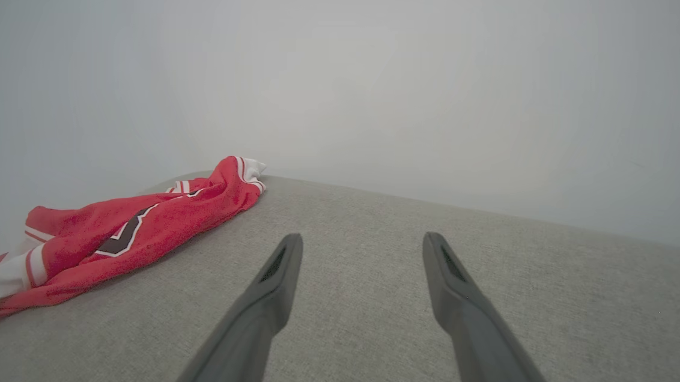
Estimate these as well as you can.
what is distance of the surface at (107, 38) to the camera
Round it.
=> roughly 71 cm
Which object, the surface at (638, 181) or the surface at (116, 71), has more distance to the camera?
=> the surface at (116, 71)
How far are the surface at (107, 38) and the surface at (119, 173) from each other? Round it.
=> roughly 40 cm
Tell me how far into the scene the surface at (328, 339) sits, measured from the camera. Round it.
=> roughly 21 cm
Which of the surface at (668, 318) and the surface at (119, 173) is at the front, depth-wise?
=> the surface at (668, 318)
